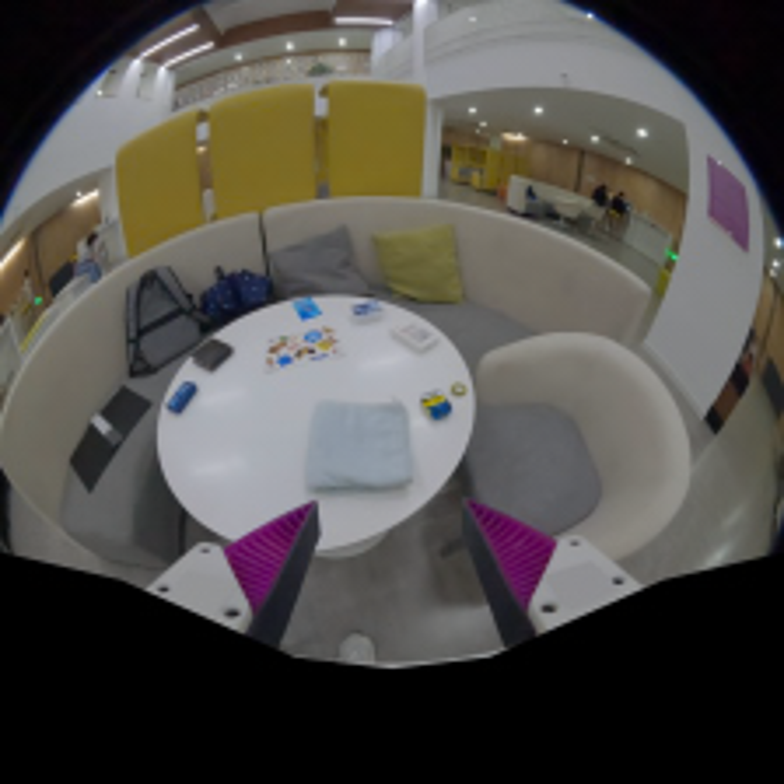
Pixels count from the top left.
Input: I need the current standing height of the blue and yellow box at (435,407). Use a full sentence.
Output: In this pose, the height of the blue and yellow box at (435,407) is 1.0 inches.
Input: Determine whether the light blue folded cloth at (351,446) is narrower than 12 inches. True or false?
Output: true
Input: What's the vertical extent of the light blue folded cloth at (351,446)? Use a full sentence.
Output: In this pose, the height of the light blue folded cloth at (351,446) is 0.7 inches.
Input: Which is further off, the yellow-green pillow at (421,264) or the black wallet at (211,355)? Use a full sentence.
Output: In this photo, of the yellow-green pillow at (421,264) and the black wallet at (211,355), the more distant one is the yellow-green pillow.
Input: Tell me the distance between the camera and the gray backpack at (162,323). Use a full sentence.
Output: The photo places the gray backpack at (162,323) at a depth of 42.7 inches.
